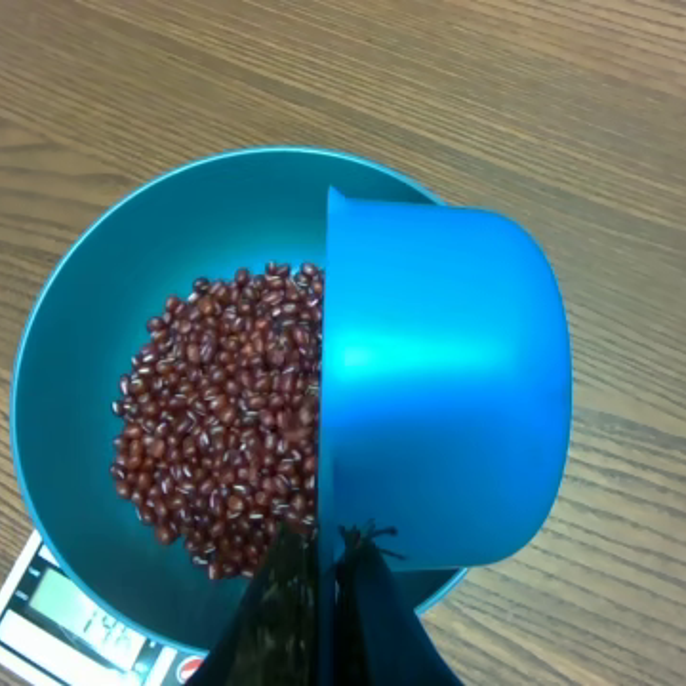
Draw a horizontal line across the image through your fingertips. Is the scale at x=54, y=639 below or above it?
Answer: The scale at x=54, y=639 appears below the fingertips in the image.
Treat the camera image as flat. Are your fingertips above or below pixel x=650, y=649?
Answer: In the camera image, the fingertips are above pixel x=650, y=649.
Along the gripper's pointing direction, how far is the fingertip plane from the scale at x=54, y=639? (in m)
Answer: 0.11 metres forward.
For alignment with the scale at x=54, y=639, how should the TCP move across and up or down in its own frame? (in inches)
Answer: To line the gripper up with the scale at x=54, y=639 in its own frame, it should move 5 inches to the left and 6 inches down.
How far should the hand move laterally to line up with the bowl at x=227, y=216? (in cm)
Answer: For the bowl at x=227, y=216: 4 centimetres to the left.
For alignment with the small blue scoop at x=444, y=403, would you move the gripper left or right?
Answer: That's right.
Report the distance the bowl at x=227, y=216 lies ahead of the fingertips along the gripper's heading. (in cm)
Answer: Approx. 17 centimetres.
